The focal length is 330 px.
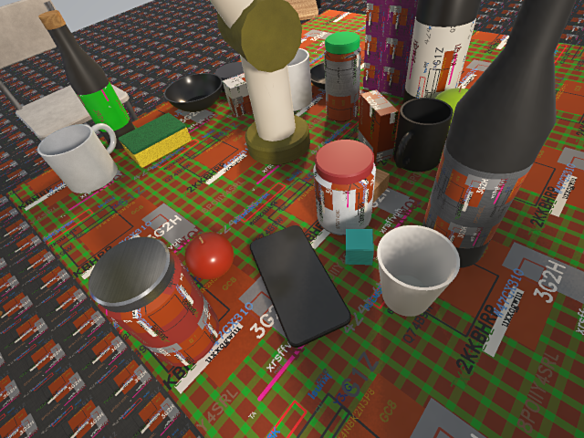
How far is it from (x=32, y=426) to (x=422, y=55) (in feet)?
5.074

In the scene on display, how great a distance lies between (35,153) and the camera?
2.223 meters

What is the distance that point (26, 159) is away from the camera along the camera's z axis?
2.190 m

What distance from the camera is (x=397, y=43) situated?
1.937ft

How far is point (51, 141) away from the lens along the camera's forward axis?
0.563 metres

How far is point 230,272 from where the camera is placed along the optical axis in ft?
1.412

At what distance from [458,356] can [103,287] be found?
336 millimetres

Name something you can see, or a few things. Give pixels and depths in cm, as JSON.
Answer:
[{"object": "sponge", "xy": [155, 139], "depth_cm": 59.4}, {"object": "cube", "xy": [359, 246], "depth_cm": 39.3}, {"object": "cup", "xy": [415, 267], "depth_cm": 38.0}, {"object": "jar", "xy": [342, 75], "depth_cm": 55.1}]

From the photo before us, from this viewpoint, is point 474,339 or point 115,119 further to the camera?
point 115,119

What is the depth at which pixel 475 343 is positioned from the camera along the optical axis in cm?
33.8

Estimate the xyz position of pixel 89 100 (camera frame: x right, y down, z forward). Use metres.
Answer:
(-0.354, -0.207, 0.576)

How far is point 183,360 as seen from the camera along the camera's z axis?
1.119 feet

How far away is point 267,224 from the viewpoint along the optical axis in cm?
47.7

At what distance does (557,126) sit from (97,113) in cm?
79.4

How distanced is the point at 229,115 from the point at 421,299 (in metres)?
0.538

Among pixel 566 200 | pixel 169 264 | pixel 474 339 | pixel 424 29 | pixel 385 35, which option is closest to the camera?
pixel 169 264

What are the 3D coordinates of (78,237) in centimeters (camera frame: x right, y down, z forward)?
(-32.9, 2.9, 50.5)

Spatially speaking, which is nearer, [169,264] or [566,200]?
[169,264]
